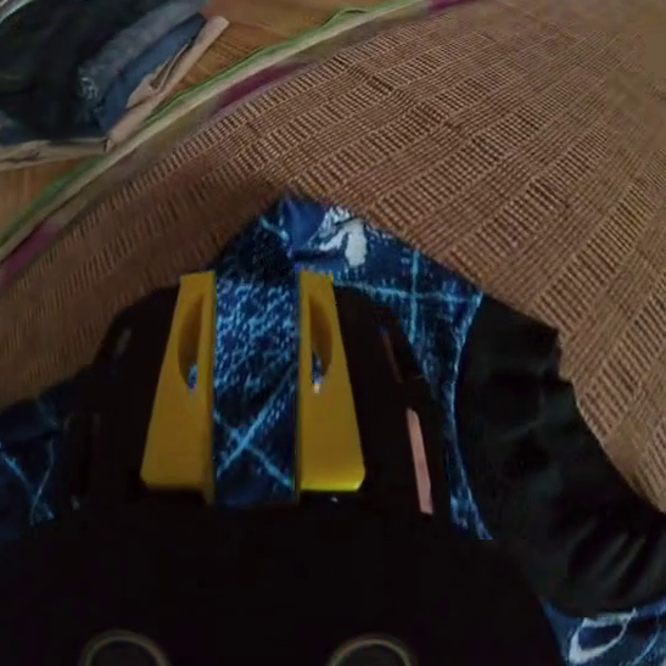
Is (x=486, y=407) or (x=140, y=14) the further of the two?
(x=140, y=14)

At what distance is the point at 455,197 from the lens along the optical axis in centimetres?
20.7

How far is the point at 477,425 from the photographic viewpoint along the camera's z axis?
0.156 meters

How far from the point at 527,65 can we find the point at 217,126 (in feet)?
1.014

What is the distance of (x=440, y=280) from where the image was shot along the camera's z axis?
0.597ft

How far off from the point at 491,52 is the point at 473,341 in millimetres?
297

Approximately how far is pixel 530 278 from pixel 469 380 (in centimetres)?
7.3

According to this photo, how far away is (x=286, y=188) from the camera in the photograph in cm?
22.7

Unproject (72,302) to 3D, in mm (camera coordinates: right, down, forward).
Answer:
(-204, -18, 220)

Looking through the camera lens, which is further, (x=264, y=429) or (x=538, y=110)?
(x=538, y=110)

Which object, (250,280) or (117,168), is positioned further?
(117,168)

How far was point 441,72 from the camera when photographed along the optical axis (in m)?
0.250

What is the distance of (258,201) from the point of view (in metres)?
0.226

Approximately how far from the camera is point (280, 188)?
0.745 feet

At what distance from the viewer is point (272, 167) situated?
0.236 meters

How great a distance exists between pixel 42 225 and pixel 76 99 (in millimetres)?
143

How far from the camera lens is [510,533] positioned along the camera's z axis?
0.451 ft

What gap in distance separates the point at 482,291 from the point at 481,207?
59 mm

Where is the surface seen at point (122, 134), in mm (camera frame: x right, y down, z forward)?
(-210, -200, 266)

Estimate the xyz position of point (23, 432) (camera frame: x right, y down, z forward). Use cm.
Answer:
(-21.2, 8.3, 17.7)

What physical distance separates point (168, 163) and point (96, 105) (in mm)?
103
